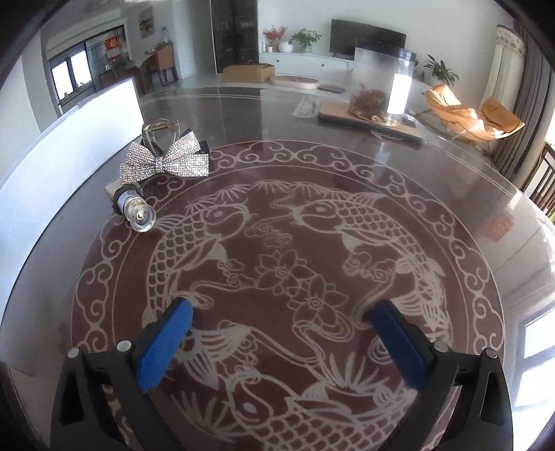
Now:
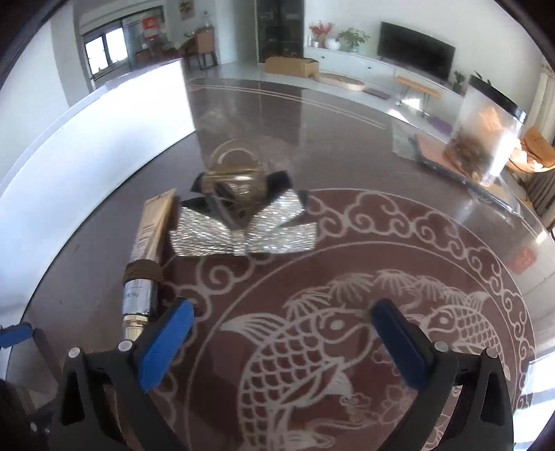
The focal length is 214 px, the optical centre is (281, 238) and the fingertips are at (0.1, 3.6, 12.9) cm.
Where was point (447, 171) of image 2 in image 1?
[345, 120]
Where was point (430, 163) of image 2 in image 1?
[326, 116]
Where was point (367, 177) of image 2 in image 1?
[265, 133]
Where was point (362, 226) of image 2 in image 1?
[249, 160]
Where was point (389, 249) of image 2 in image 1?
[268, 169]
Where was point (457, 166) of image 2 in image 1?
[357, 115]
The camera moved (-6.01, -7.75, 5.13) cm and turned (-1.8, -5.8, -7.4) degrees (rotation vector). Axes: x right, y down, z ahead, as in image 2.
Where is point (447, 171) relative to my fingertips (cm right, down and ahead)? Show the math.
Match in image 1: (345, 120)
Lens distortion: too large to triangulate
Depth by eye ≈ 18.3 cm
Right of the camera ≈ 19.3 cm
Down from the camera ≈ -7.7 cm
Offset = (right, down, depth) - fingertips = (19.3, -7.7, 18.3) - (0.1, 3.6, 12.9) = (19.2, -11.3, 5.4) cm
Would the fingertips close on that exact spot? no
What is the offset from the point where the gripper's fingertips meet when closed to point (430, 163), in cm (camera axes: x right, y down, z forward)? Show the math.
Match in image 1: (326, 116)
Lens distortion: too large to triangulate
Depth by eye ≈ 19.1 cm
Right of the camera ≈ 17.1 cm
Down from the camera ≈ -8.6 cm
Offset = (right, down, depth) - fingertips = (17.1, -8.6, 19.1) - (0.1, 3.6, 12.9) = (17.0, -12.2, 6.2) cm
Would the fingertips close on that exact spot? no
